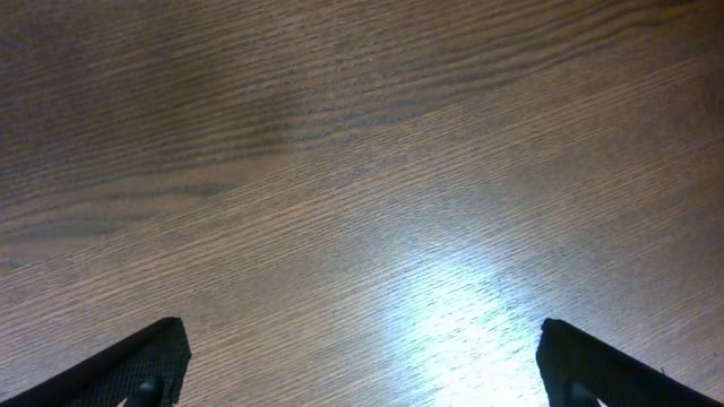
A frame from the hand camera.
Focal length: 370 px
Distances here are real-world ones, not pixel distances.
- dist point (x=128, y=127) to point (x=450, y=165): 16.1 cm
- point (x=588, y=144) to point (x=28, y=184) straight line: 29.0 cm
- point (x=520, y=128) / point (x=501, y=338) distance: 12.3 cm
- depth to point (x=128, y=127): 16.8 cm
